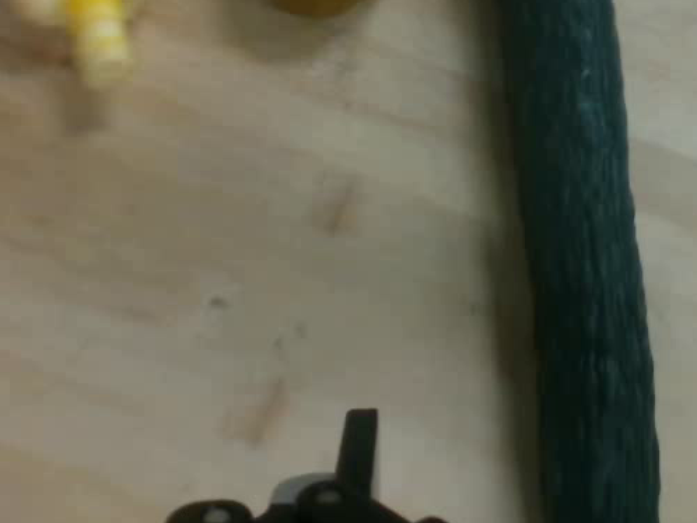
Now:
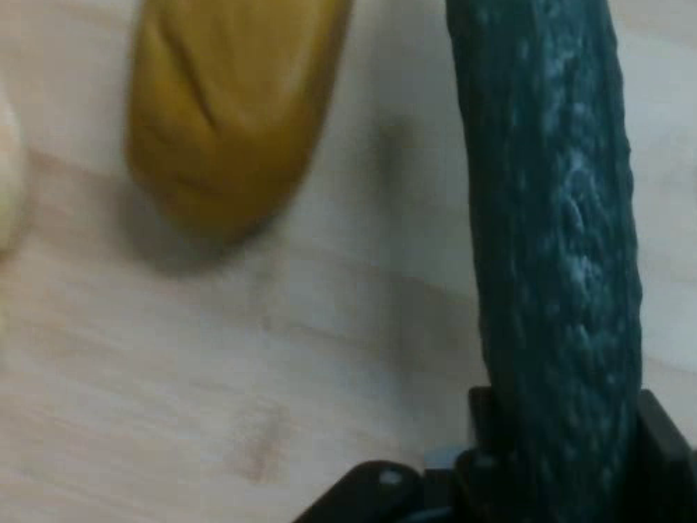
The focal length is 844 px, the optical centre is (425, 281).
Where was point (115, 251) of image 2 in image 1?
[219, 37]
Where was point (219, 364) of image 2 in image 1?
[304, 135]
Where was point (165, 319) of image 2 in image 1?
[260, 96]
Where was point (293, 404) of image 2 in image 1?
[366, 173]
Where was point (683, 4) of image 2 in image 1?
out of view
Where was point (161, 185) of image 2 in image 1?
out of view
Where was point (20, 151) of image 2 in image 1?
out of view
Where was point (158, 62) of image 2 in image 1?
out of view
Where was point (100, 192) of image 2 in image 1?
out of view
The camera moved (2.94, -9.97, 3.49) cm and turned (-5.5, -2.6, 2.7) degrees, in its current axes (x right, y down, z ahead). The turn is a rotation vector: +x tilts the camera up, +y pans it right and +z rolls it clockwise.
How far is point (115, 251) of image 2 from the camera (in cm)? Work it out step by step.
Same point in image 1: (219, 37)
Lens distortion: small
With the camera's turn undone = (219, 37) rotated by (5.5, 2.6, -2.7) degrees = (240, -41)
Shift in y = -41 - 251 = -292 px
Pixels from centre = -41 - 281 = -322 px
Depth = (focal length · move down - pixels from centre · move ahead) / shift = (844 · (-9.97) - (-322) · 3.49) / (-292) = (-8414.68 - (-1123.78)) / (-292) = -7290.9 / (-292) = 25.0 cm
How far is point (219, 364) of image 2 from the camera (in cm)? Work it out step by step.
Same point in image 1: (304, 135)
Lens distortion: small
With the camera's turn undone = (304, 135) rotated by (5.5, 2.6, -2.7) degrees = (332, 56)
Shift in y = 56 - 364 = -308 px
Pixels from centre = 56 - 281 = -225 px
Depth = (focal length · move down - pixels from centre · move ahead) / shift = (844 · (-9.97) - (-225) · 3.49) / (-308) = (-8414.68 - (-785.25)) / (-308) = -7629.43 / (-308) = 24.8 cm
